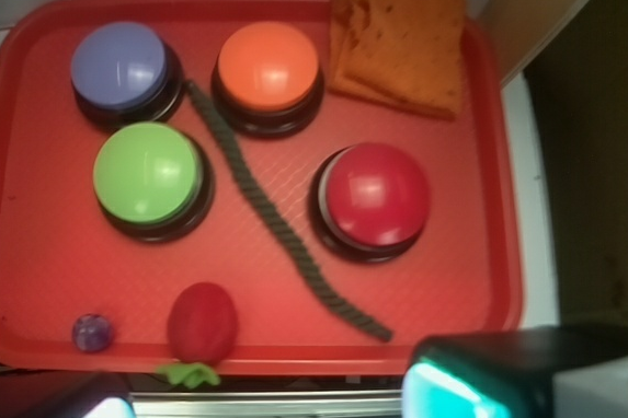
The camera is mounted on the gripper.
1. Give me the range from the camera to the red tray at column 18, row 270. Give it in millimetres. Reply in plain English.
Somewhere near 260 mm.
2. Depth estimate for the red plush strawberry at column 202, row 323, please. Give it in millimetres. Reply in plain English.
Close to 223 mm.
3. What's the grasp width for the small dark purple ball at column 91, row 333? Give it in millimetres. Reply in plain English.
26 mm wide.
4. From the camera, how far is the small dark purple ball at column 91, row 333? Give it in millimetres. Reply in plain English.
The small dark purple ball at column 91, row 333 sits about 233 mm away.
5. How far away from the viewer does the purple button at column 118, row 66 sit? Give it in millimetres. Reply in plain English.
253 mm from the camera.
